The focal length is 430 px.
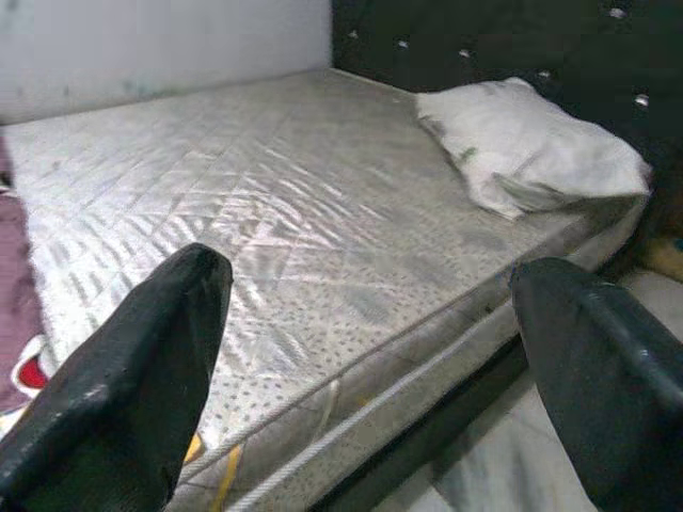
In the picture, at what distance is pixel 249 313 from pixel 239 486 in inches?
9.56

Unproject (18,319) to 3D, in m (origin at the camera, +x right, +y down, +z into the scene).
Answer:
(-0.451, 0.095, 0.612)

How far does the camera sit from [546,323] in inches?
3.52

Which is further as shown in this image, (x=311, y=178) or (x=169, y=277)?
(x=311, y=178)

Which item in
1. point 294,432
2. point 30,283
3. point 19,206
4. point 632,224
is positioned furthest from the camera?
point 632,224

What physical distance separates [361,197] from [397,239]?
172 mm

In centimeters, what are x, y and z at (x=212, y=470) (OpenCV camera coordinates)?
(-13.9, 23.9, 47.5)

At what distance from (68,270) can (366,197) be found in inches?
22.71

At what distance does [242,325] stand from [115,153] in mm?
764

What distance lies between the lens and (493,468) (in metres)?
0.877

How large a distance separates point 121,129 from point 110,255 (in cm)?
66.8

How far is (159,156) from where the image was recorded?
1124 mm

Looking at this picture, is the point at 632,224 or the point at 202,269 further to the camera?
the point at 632,224

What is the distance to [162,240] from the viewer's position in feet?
2.669

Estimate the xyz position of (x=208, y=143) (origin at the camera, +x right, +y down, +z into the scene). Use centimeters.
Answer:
(-36.2, -29.6, 119.4)

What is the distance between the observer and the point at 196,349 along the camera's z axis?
0.080 metres

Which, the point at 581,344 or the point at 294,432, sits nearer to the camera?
the point at 581,344

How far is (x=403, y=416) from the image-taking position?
26.65 inches

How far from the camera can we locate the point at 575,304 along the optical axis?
0.078 meters

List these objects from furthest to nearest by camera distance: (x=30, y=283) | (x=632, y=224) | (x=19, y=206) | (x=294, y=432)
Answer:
(x=632, y=224), (x=19, y=206), (x=30, y=283), (x=294, y=432)

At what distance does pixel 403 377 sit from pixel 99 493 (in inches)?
23.85

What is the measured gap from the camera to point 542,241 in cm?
82.8

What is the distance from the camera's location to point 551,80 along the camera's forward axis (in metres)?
1.233
